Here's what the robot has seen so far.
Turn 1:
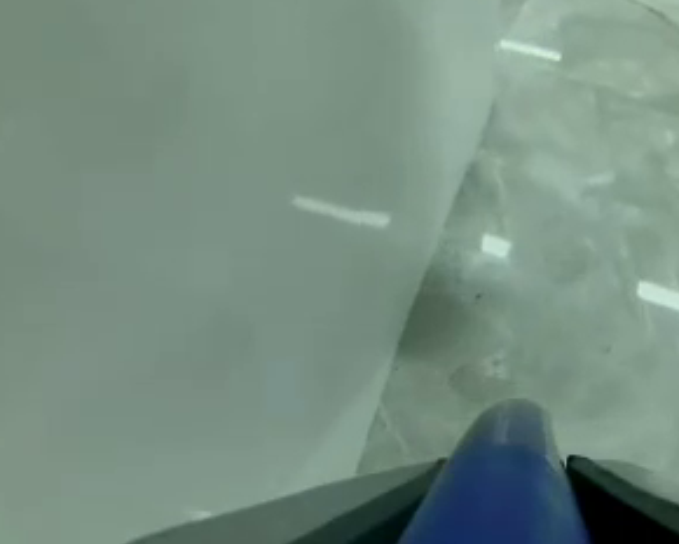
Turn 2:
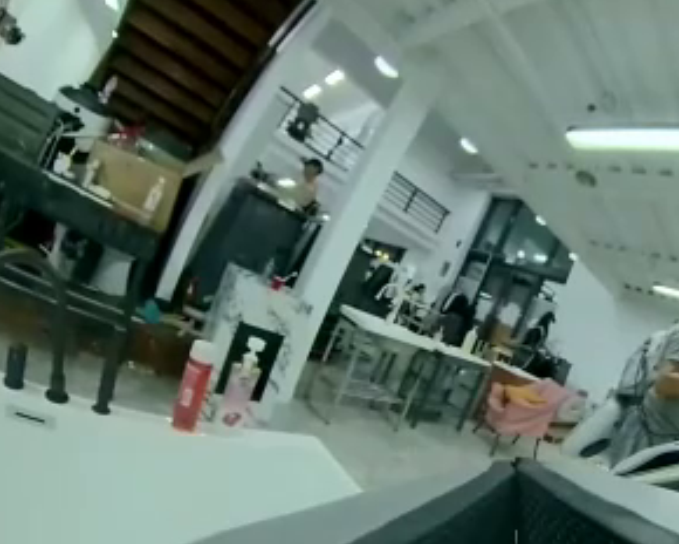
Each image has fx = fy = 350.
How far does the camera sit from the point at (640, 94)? 1566mm, roughly.
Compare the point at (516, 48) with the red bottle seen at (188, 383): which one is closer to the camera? The closer one is the red bottle seen at (188, 383).
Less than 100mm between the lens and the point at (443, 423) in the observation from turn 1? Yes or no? no
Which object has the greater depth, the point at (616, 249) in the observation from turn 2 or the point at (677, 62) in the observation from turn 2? The point at (616, 249) in the observation from turn 2 is further.
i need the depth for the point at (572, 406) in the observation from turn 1 It's 205mm away.
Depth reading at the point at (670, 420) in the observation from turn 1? 170mm from the camera.
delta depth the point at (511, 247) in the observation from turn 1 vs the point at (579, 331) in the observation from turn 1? About 47mm further away.
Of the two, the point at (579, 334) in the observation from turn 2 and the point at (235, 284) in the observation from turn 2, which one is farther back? I'd go with the point at (579, 334) in the observation from turn 2.
